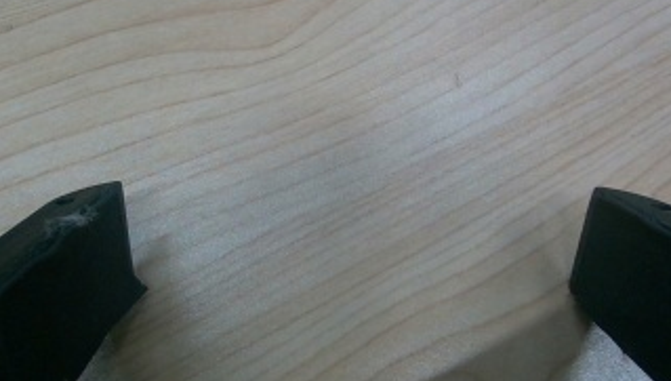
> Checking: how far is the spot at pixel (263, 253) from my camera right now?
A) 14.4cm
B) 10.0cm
B)
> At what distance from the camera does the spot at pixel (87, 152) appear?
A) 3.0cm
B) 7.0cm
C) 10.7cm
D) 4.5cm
C)
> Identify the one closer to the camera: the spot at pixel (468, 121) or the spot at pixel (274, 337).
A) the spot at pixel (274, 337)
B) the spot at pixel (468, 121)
A)
